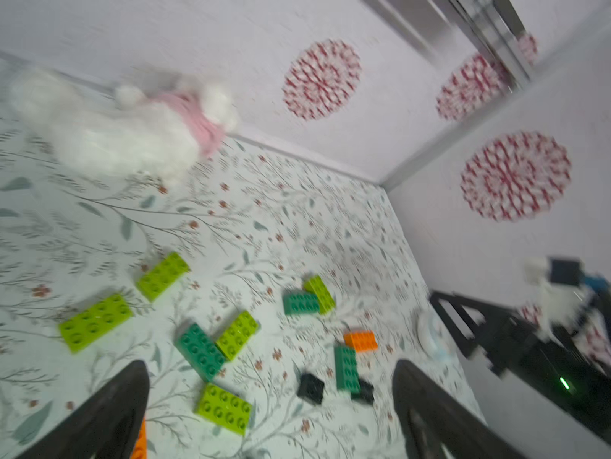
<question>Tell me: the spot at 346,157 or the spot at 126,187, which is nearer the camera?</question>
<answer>spot at 126,187</answer>
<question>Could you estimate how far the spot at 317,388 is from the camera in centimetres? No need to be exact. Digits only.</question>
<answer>40</answer>
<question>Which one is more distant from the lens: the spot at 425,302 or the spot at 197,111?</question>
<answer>spot at 425,302</answer>
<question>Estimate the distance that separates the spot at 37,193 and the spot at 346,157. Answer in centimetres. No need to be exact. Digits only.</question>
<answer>71</answer>
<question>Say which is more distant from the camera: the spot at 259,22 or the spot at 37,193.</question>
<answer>spot at 259,22</answer>
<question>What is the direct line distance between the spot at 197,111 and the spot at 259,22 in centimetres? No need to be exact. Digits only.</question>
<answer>20</answer>
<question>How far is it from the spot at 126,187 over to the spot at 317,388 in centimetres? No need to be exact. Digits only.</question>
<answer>41</answer>
